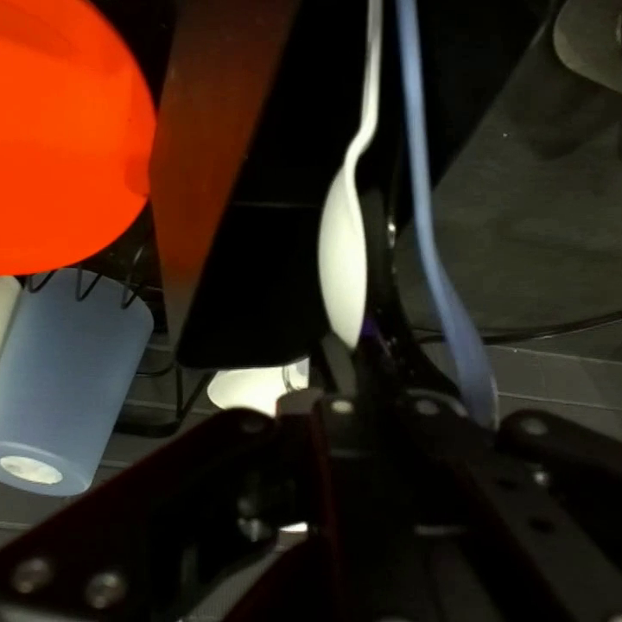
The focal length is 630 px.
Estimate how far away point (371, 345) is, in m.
0.16
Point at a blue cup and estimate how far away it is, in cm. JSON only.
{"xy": [74, 346], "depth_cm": 37.0}
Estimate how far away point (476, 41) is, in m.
0.14
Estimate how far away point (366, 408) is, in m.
0.13
